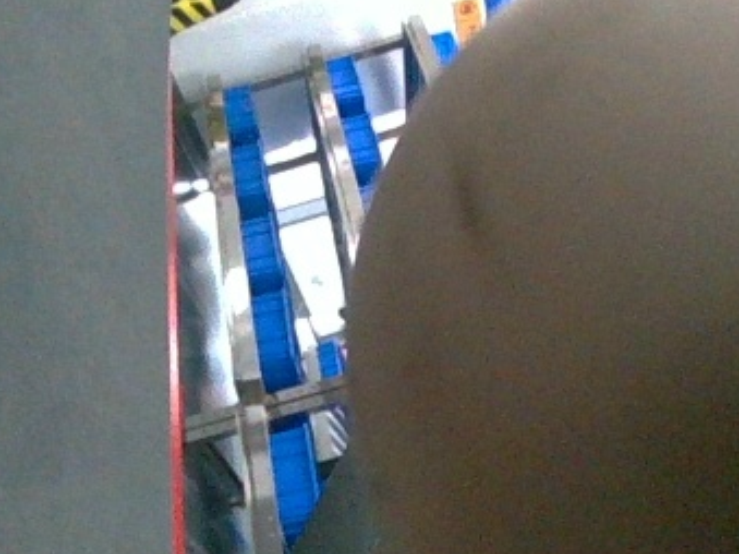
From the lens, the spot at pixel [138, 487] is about 26in away.
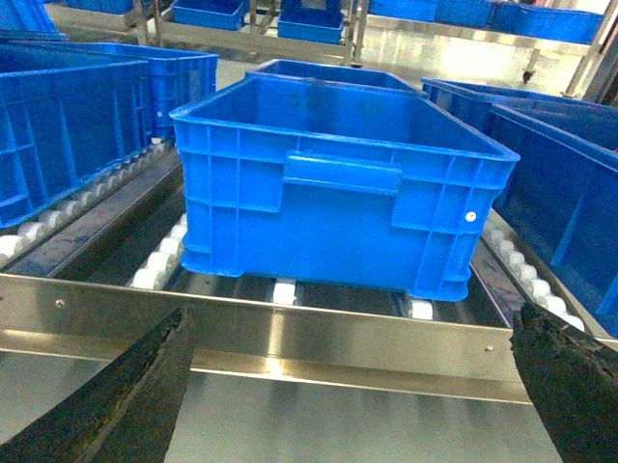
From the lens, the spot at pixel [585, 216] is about 19in away.
